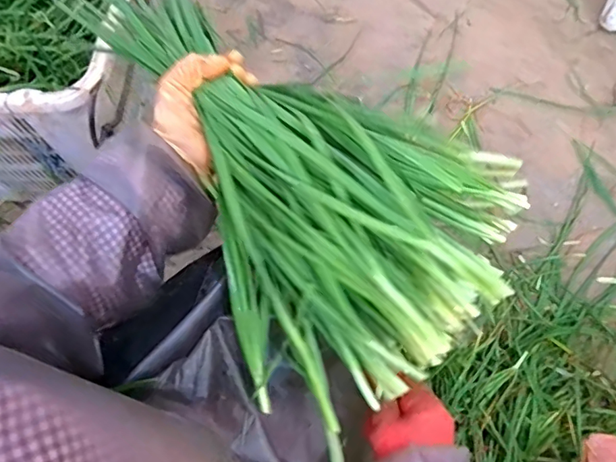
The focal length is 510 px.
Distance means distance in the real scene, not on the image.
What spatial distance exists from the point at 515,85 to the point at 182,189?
3.365 ft

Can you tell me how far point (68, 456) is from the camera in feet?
0.774

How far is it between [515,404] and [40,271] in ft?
2.163

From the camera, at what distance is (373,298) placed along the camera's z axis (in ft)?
1.274

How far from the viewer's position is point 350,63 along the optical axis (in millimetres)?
1288

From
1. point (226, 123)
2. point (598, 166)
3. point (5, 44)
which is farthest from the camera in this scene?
point (598, 166)

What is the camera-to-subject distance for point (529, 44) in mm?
1291

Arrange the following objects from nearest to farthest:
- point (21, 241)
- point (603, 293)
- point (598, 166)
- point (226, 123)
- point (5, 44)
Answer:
1. point (21, 241)
2. point (226, 123)
3. point (5, 44)
4. point (603, 293)
5. point (598, 166)

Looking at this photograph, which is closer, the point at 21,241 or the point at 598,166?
the point at 21,241

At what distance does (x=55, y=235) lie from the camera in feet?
1.341

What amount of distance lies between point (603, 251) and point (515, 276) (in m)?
0.201

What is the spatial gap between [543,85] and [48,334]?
1211 millimetres

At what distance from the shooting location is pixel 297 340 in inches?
16.29

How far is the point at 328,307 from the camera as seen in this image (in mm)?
401

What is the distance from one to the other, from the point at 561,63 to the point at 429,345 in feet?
3.735

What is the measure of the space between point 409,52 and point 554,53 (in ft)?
1.173

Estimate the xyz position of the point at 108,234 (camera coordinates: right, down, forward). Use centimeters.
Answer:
(-15.7, 0.5, 41.8)

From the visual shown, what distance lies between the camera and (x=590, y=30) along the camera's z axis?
4.311 ft

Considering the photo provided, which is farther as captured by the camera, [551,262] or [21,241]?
[551,262]

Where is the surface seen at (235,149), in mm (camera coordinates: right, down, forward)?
(-59, -66, 436)

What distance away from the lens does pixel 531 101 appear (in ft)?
3.953

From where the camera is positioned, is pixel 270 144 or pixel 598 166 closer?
pixel 270 144

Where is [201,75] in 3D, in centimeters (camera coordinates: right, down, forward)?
(-9.4, -13.7, 47.5)
